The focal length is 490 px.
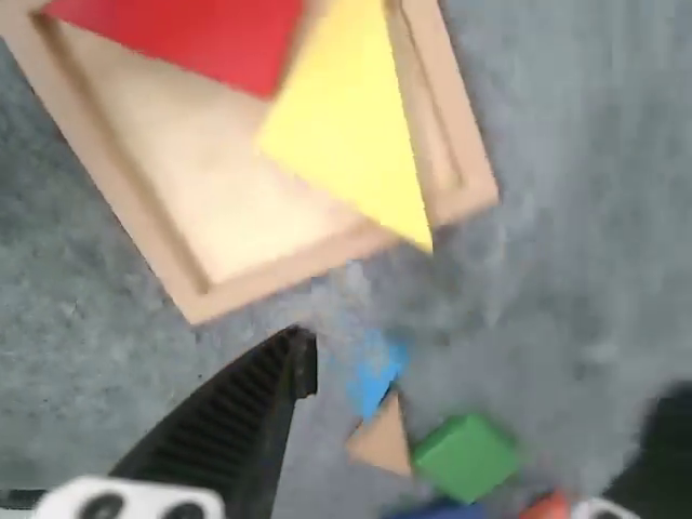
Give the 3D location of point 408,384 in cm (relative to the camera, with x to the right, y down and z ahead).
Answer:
(2.2, 5.2, 20.4)

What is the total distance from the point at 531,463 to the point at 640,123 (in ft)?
0.49

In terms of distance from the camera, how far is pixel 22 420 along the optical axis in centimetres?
20.2

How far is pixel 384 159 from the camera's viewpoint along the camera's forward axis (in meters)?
0.15

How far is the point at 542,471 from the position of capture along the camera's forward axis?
0.22 meters

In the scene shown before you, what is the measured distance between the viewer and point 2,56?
5.94 inches

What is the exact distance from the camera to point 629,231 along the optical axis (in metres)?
0.18

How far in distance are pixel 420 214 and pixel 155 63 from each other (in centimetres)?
9.5

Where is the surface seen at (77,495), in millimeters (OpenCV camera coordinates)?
(-40, 34, 70)

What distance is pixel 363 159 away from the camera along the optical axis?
0.500 ft

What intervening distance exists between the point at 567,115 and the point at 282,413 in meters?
0.14

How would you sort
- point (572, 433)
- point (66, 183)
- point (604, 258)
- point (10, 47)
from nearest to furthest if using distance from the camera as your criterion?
point (10, 47)
point (66, 183)
point (604, 258)
point (572, 433)

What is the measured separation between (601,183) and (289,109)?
0.11 meters

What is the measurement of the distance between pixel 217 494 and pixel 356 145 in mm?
107

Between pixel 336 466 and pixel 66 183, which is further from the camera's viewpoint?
pixel 336 466

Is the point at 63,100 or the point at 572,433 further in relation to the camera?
the point at 572,433

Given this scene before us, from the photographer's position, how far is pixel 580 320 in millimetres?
195

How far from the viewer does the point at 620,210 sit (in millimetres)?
180

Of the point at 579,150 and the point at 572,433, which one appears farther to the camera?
the point at 572,433

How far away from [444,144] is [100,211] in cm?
12.1

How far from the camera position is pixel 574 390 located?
0.21m

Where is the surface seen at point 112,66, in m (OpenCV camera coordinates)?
(-0.075, -0.060, 0.152)

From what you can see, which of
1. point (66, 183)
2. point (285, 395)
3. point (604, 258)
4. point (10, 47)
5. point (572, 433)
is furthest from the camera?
point (572, 433)
